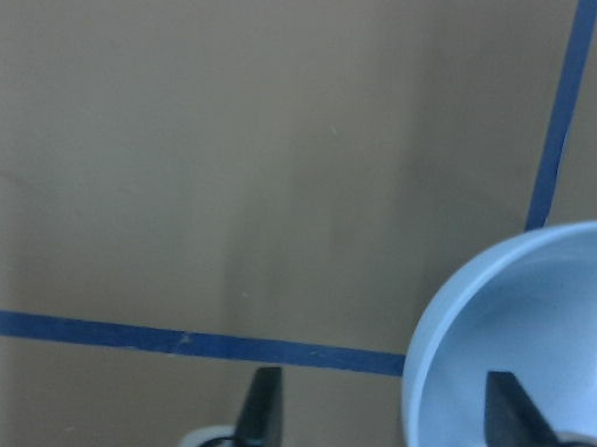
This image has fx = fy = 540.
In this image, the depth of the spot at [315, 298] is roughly 253 mm.
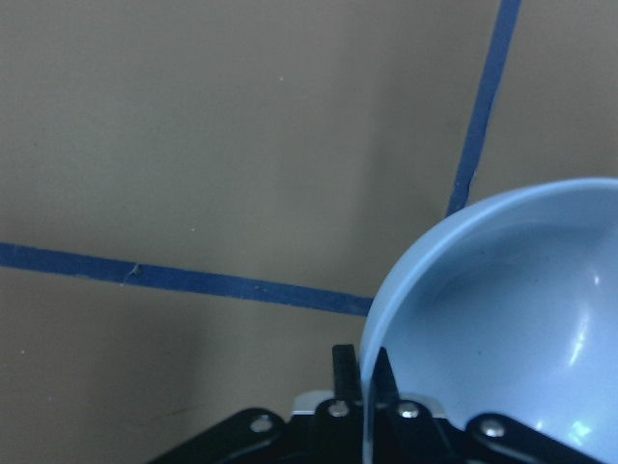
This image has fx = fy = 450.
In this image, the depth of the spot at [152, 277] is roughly 201 mm.
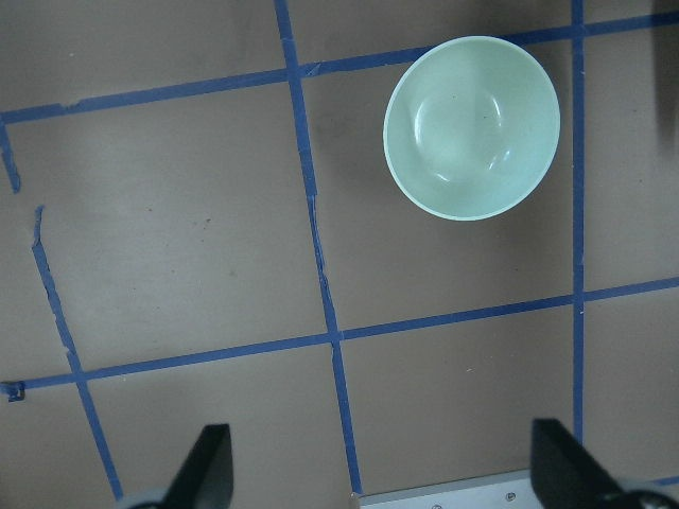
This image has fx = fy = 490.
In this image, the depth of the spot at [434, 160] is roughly 426 mm.
